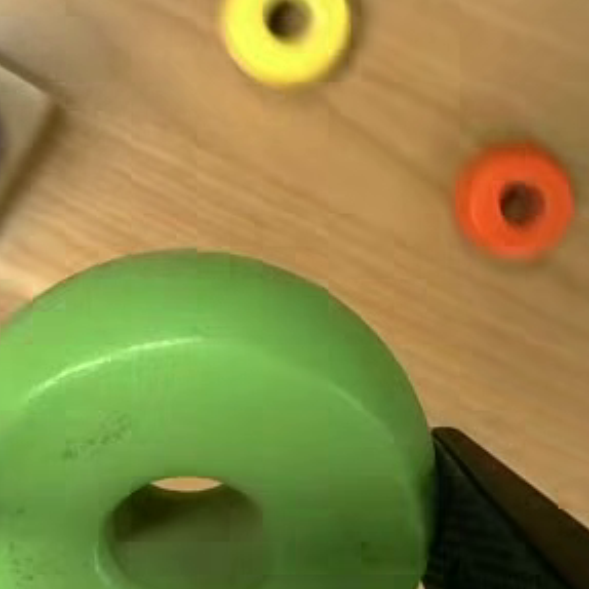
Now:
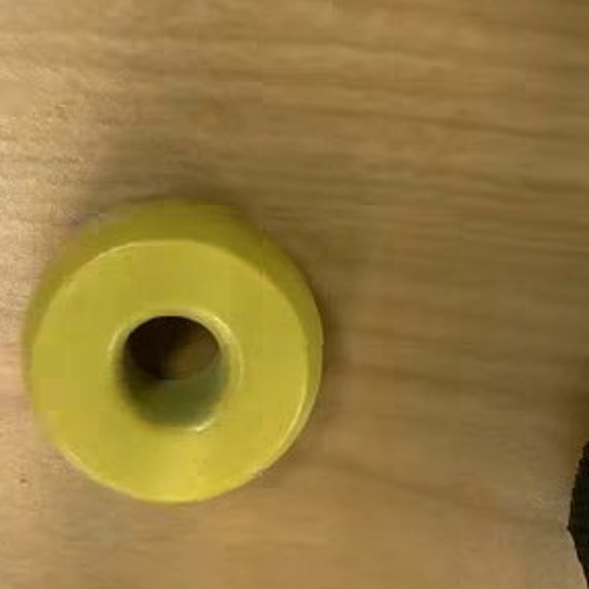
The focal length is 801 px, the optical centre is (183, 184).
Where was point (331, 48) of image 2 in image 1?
out of view
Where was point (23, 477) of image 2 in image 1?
[193, 70]
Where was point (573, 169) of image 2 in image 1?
[476, 11]
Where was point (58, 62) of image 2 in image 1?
out of view
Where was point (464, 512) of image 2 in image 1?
[383, 152]
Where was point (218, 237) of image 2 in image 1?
out of view
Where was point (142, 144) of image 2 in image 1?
out of view
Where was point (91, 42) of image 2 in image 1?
out of view
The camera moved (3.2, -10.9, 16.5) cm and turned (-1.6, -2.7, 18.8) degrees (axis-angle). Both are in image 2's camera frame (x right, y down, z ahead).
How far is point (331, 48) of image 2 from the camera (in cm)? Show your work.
Match in image 1: out of view, so can't triangulate
Depth ~ 13.5 cm
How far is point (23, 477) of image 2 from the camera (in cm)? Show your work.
Match in image 1: (193, 70)
Lens distortion: small
Without the rotation = (193, 70) rotated by (1.6, 2.7, -18.8) degrees = (189, 44)
Disparity in y = 44 - 477 = -433 px
Pixels from centre = 44 - 184 = -140 px
Depth = (focal length * move down - pixels from centre * move ahead) / disparity = (801 * (-10.9) - (-140) * 16.5) / (-433) = (-8730.9 - (-2310)) / (-433) = -6420.9 / (-433) = 14.8 cm
